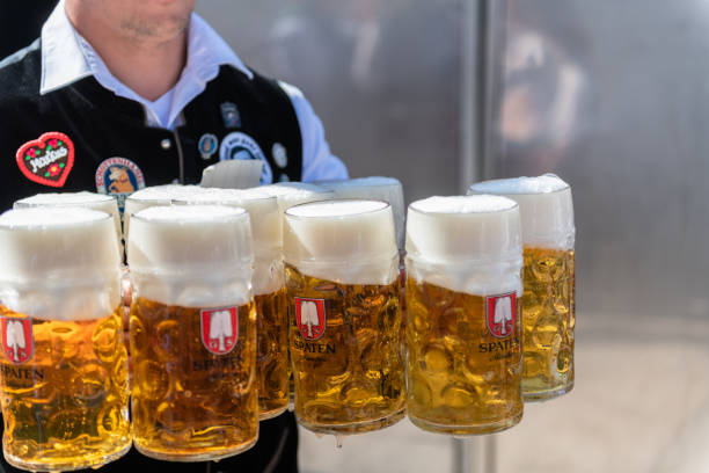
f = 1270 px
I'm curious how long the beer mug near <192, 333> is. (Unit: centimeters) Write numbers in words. nineteen centimetres
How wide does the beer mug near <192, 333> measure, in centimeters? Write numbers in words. ten centimetres
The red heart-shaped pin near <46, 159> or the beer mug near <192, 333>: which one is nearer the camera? the beer mug
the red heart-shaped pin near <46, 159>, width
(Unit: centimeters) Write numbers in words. six centimetres
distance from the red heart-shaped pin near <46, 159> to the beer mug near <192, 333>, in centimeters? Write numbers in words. forty-seven centimetres
